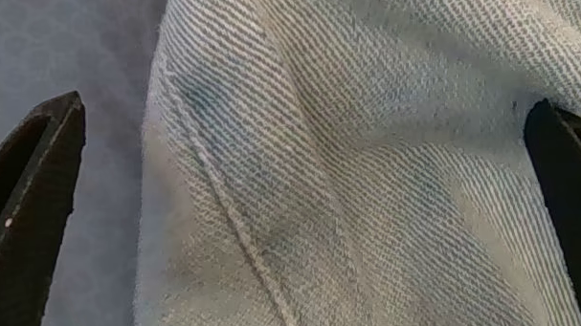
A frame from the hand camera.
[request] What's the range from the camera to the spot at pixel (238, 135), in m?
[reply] 0.117 m
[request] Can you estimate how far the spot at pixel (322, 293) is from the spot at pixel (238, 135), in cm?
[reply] 3.7 cm
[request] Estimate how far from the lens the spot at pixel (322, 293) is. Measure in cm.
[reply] 12.6 cm
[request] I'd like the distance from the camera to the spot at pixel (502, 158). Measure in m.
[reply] 0.124 m
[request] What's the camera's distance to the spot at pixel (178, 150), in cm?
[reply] 11.7 cm
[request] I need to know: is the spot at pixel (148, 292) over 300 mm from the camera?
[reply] No
